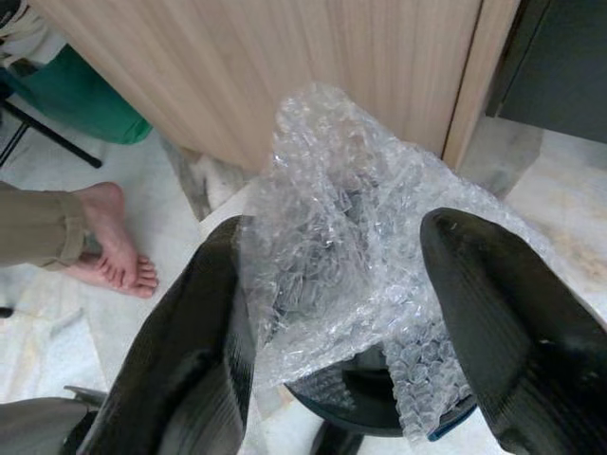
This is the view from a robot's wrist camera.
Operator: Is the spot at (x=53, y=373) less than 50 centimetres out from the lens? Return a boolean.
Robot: false
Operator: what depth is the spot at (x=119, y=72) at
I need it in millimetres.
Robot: roughly 598 millimetres
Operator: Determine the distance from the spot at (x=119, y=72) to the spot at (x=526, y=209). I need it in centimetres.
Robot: roughly 77.4 centimetres
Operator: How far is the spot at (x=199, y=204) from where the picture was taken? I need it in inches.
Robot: roughly 35.8 inches
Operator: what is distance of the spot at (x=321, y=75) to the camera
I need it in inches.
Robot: roughly 14.7 inches
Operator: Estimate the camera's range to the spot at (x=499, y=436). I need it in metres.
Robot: roughly 0.078 metres
